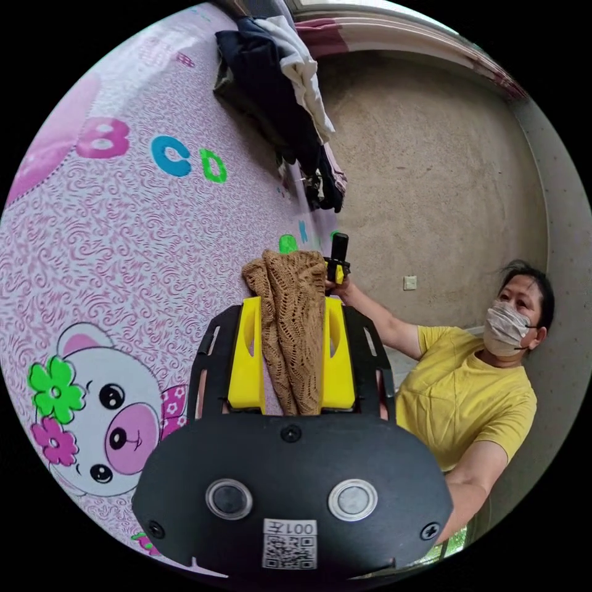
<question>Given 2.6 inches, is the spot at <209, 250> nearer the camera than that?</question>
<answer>No</answer>
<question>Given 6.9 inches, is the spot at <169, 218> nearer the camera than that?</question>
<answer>Yes</answer>
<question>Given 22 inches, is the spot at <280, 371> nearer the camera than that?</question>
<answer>Yes</answer>
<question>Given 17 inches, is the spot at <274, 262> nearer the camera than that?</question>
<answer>Yes</answer>
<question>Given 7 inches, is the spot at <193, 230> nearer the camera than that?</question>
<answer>Yes</answer>
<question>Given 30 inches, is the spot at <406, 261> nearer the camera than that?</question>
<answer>No</answer>
